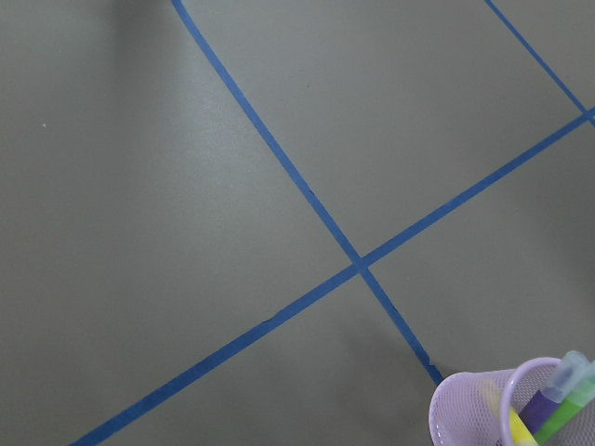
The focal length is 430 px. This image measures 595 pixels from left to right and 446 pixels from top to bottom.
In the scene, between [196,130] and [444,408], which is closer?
[444,408]

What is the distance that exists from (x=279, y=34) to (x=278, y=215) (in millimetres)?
213

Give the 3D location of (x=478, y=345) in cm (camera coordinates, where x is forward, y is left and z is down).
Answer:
(39.3, -16.5, 11.0)

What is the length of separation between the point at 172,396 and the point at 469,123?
41.5 centimetres

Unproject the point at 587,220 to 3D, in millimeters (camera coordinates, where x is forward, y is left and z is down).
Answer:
(482, -325, -5)

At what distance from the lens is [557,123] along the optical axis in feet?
1.734

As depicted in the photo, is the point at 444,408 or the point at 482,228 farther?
the point at 482,228

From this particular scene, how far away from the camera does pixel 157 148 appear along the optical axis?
0.387 metres

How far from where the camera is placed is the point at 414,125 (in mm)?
470

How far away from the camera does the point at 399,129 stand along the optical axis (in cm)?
46.3

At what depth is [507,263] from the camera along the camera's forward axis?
0.434 meters

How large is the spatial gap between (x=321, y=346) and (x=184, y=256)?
0.135m

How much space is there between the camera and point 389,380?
1.185 ft

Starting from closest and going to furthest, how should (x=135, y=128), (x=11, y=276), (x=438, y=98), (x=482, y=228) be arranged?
(x=11, y=276) → (x=135, y=128) → (x=482, y=228) → (x=438, y=98)

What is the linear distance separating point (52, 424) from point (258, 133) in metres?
0.289

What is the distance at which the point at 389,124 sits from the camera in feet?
1.516

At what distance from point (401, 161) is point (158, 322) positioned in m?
0.282

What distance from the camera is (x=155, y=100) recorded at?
0.403 meters

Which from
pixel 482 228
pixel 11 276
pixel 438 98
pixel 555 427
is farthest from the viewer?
pixel 438 98

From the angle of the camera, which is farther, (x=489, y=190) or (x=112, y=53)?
(x=489, y=190)

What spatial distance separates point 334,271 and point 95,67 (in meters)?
0.291

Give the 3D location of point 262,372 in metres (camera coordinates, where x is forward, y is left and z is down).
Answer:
(0.339, 0.027, 0.116)

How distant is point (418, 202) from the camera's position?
1.428 ft
